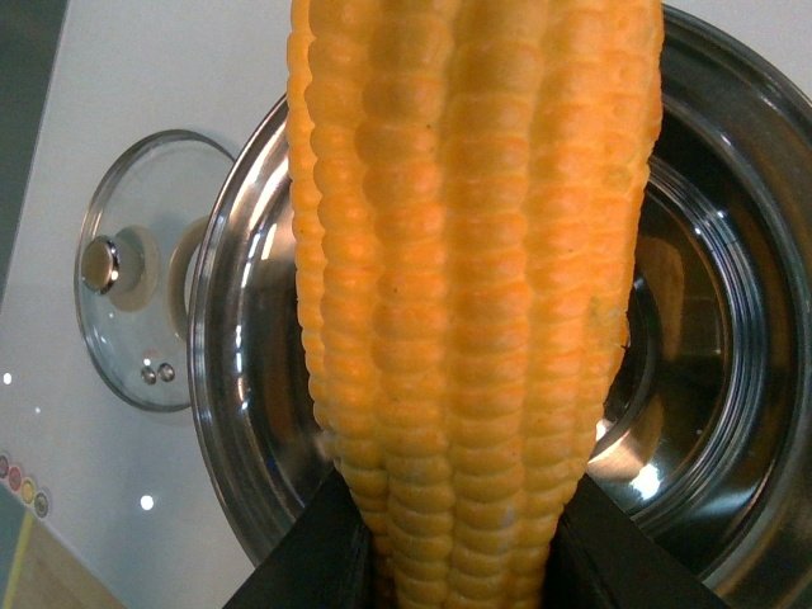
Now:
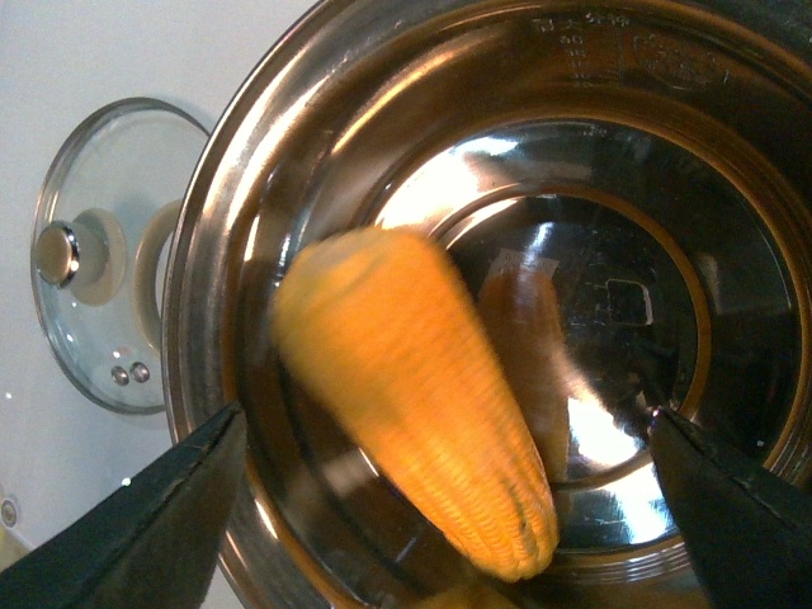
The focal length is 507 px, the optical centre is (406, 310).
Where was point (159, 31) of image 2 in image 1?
[196, 71]
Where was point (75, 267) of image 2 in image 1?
[115, 276]
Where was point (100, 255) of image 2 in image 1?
[137, 266]
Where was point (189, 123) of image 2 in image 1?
[219, 152]
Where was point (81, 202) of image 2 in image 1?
[122, 220]
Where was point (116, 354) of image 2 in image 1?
[145, 358]
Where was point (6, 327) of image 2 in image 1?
[49, 333]
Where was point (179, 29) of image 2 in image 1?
[214, 70]
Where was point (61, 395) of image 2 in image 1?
[94, 395]
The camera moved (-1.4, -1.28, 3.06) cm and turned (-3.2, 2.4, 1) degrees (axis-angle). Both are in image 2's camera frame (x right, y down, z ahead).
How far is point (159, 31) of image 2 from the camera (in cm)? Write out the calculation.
Same point in image 1: (196, 71)
Lens distortion: small
Without the rotation = (196, 71) rotated by (3.2, -2.4, -1) degrees = (160, 35)
Disparity in y = 35 − 31 = 4 px, too small to triangulate
Depth ≈ 35.3 cm
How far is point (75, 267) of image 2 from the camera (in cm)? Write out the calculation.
Same point in image 1: (115, 276)
Lens distortion: small
Without the rotation = (115, 276) rotated by (3.2, -2.4, -1) degrees = (84, 252)
Disparity in y = 252 − 267 = -15 px
Pixels from centre = 252 − 310 = -58 px
Depth = (focal length × move down − pixels from centre × move ahead) ÷ disparity = (507 × (-1.28) − (-58) × 3.06) ÷ (-15) = (-648.96 − (-177.48)) ÷ (-15) = -471.48 ÷ (-15) = 31.4 cm
